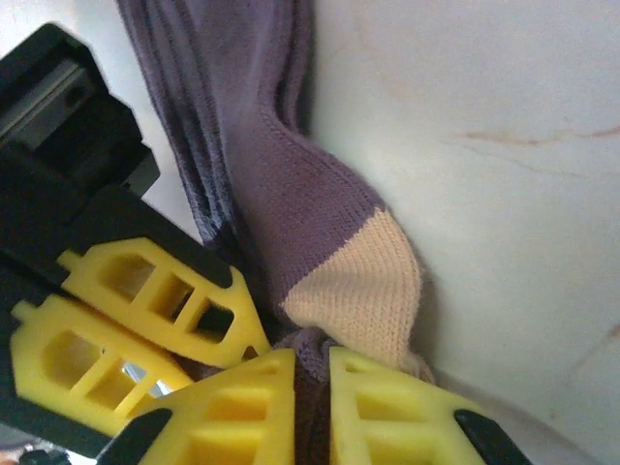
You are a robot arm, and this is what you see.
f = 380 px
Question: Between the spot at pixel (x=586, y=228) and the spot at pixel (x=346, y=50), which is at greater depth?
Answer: spot at pixel (x=346, y=50)

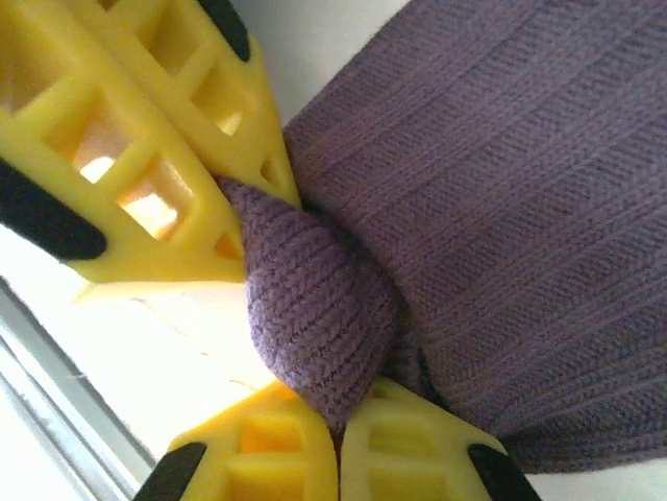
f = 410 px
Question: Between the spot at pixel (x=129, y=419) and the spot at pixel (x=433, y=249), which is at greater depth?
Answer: spot at pixel (x=129, y=419)

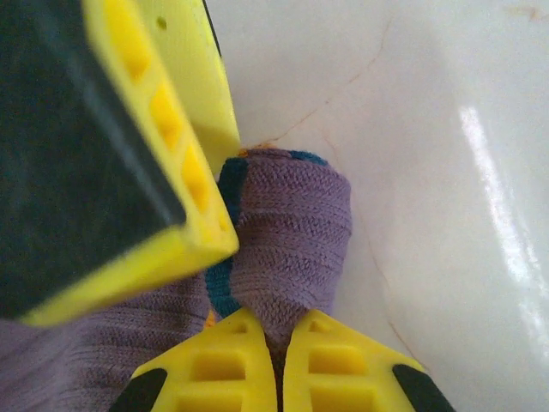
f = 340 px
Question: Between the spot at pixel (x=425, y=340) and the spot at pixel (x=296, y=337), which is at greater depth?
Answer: spot at pixel (x=425, y=340)

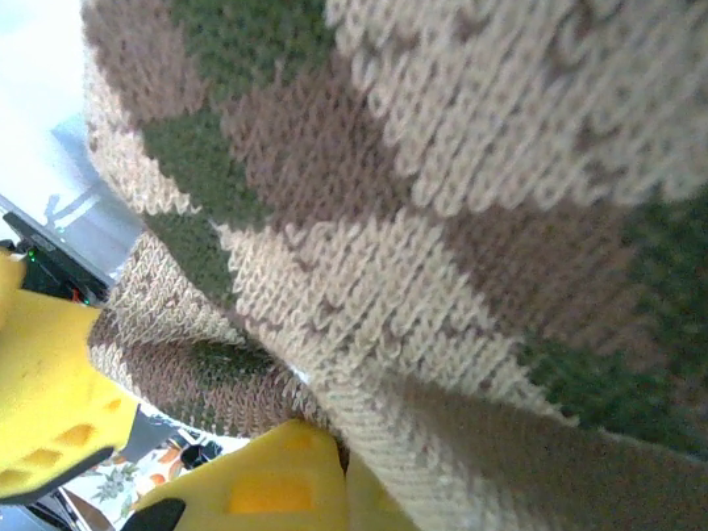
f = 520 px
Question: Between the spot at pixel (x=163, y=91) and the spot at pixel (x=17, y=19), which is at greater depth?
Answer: spot at pixel (x=17, y=19)

